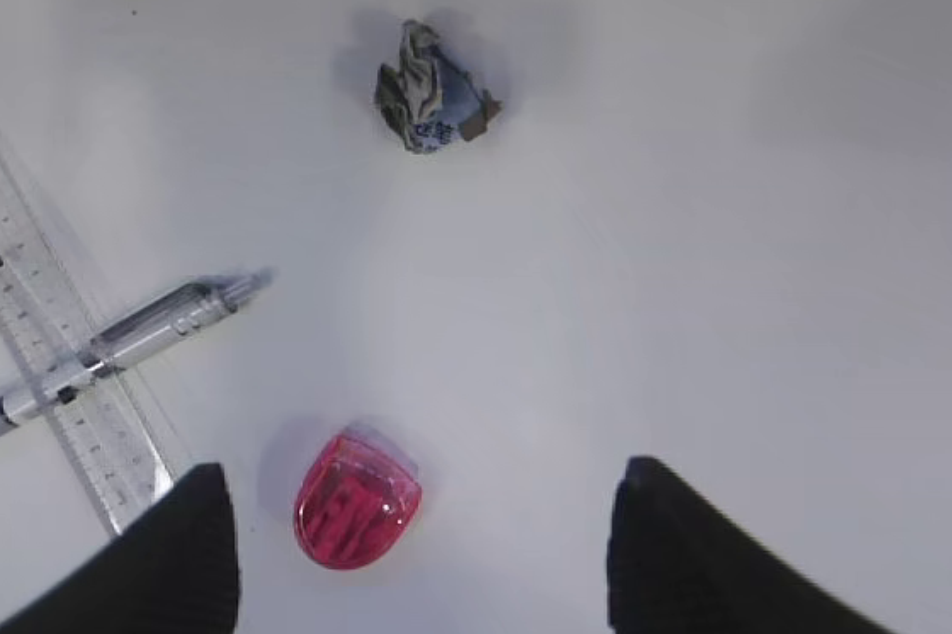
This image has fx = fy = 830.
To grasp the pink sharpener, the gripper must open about 3.8 centimetres.
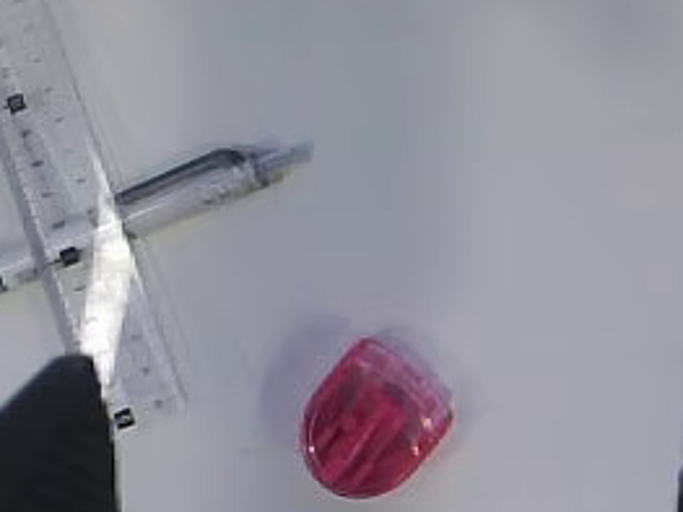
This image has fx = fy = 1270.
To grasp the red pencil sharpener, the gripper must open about 4.6 centimetres.
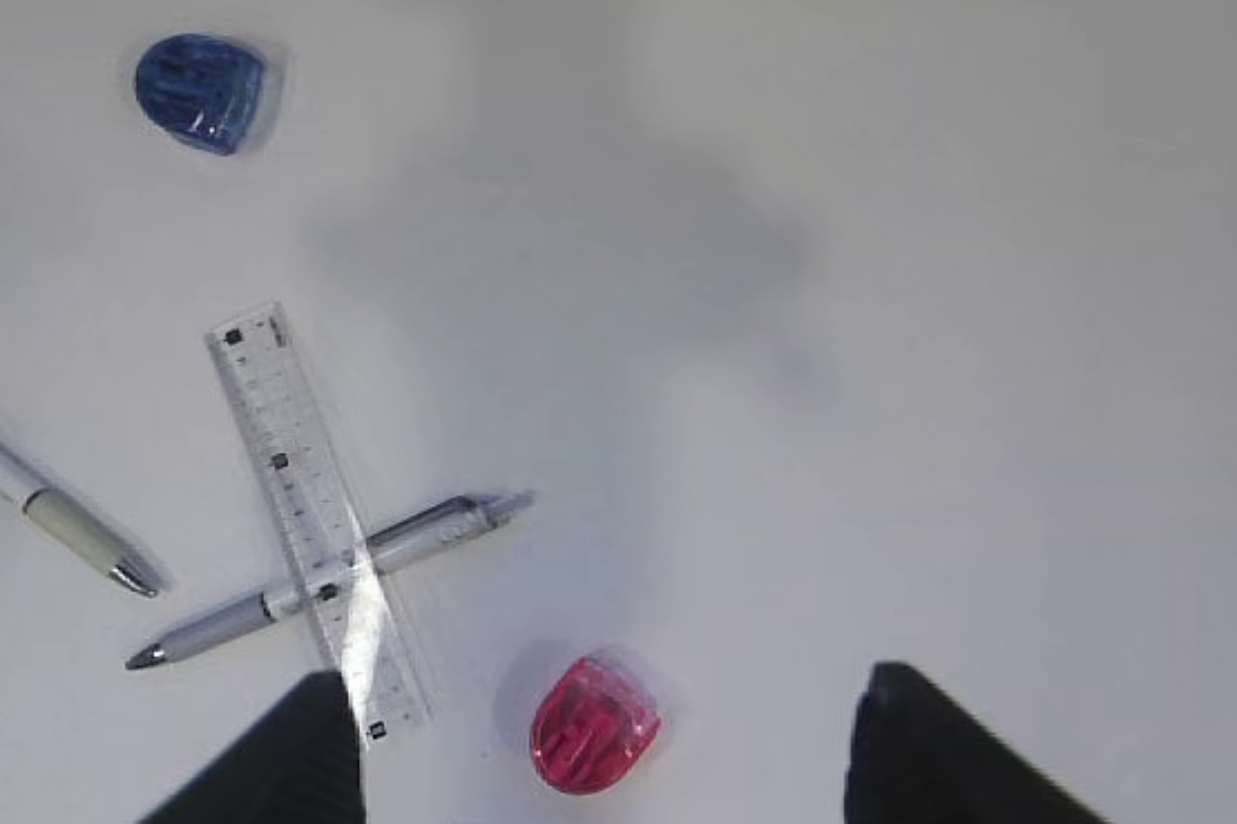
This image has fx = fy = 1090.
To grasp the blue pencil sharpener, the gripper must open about 4.2 centimetres.
